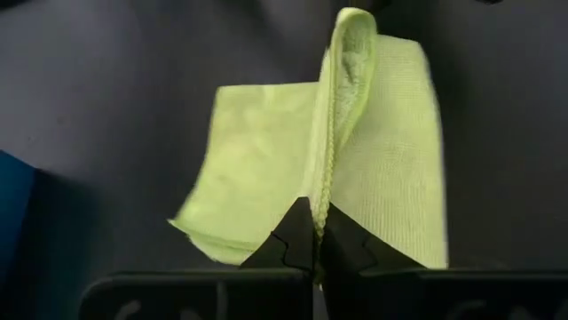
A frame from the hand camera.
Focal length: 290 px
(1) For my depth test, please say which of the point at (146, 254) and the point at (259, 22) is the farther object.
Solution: point at (259, 22)
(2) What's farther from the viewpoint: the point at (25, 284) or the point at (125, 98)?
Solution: point at (125, 98)
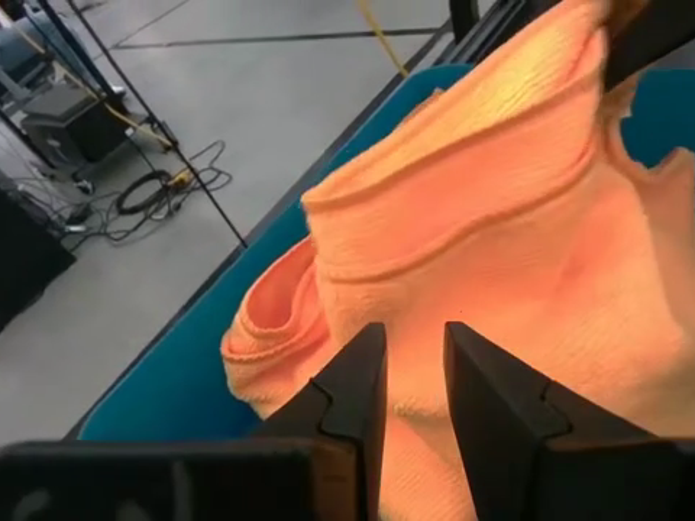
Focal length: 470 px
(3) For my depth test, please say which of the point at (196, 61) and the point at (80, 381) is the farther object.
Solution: point at (196, 61)
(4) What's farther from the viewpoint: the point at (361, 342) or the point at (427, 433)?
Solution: point at (427, 433)
